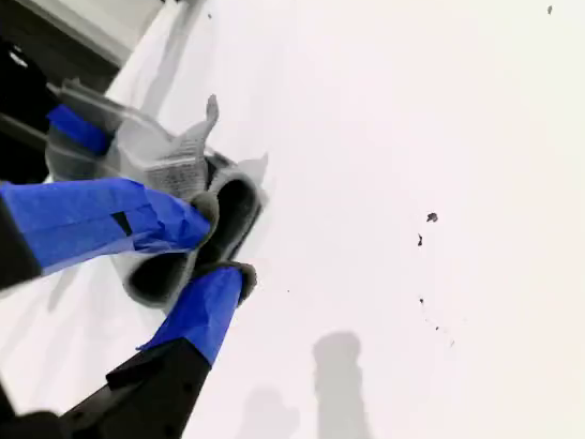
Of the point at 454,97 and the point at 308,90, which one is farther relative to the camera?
the point at 308,90

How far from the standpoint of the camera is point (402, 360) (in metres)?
0.15

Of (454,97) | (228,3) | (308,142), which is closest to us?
(454,97)

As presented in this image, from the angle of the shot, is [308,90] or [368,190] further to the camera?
[308,90]

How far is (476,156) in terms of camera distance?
160mm

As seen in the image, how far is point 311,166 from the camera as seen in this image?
0.23m

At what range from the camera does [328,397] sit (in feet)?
0.54

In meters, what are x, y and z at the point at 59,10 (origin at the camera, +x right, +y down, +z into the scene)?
(-1.094, -0.983, 2.253)

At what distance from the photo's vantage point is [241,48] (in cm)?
35.2

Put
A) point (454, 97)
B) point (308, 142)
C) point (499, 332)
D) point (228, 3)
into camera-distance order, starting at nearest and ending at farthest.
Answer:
point (499, 332), point (454, 97), point (308, 142), point (228, 3)

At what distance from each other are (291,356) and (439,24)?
0.14 meters

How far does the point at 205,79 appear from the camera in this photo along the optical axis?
0.38m

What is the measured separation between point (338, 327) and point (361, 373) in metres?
0.02

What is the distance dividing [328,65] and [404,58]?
55mm

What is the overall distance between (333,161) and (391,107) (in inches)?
1.32

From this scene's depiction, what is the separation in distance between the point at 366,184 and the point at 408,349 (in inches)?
2.74

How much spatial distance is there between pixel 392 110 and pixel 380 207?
0.04 metres

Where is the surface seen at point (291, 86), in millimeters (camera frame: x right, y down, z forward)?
(0, -75, 271)

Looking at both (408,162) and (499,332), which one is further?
(408,162)

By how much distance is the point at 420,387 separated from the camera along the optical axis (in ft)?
0.47

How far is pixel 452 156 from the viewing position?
167mm

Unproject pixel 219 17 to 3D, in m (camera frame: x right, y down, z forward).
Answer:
(-0.063, -0.173, 0.415)

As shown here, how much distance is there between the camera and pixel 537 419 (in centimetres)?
11.8
